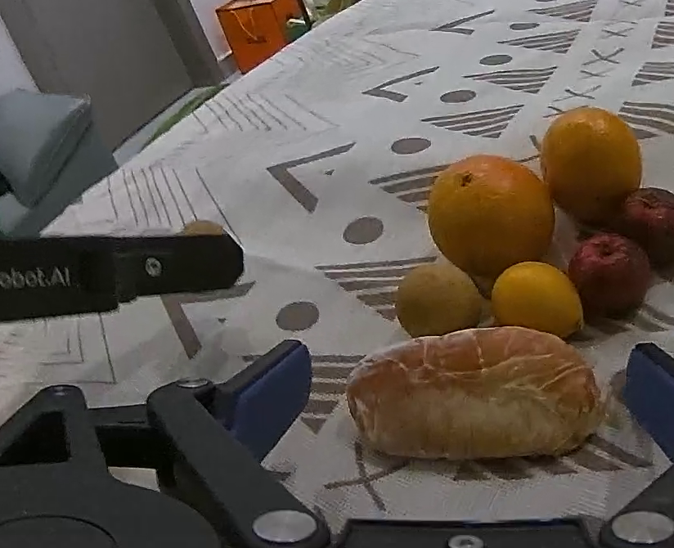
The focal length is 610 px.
What is the depth value of point [202, 427]? [inches] Digits only.
3.3
Estimate the real-world distance between point [202, 427] and the small yellow-orange fruit located at [535, 299]. [inches] Digits only.
4.4
For this photo, is point [14, 107] or the small yellow-orange fruit located at [535, 299] closer to the camera?
small yellow-orange fruit located at [535, 299]
